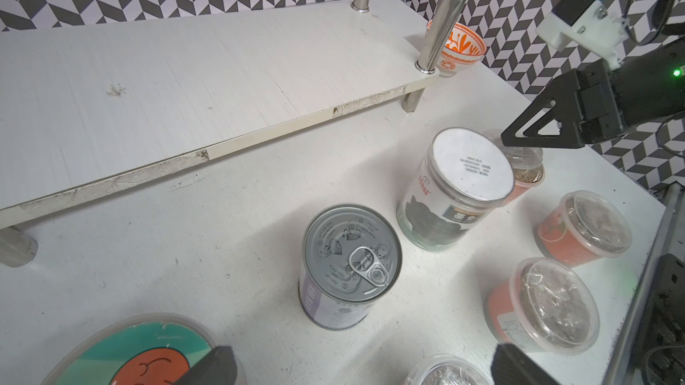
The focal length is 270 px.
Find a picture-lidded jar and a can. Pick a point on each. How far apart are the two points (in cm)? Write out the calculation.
Picture-lidded jar: at (463, 183), depth ~ 23.5 cm
Can: at (353, 254), depth ~ 19.7 cm
Difference across the image ~ 10.8 cm
Depth difference = 23.5 - 19.7 = 3.8 cm
Total distance = sqrt(difference across the image**2 + depth difference**2) = sqrt(10.8**2 + 3.8**2) = 11.4 cm
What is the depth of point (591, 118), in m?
0.251
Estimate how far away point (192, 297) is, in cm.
22.9
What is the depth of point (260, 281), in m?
0.249
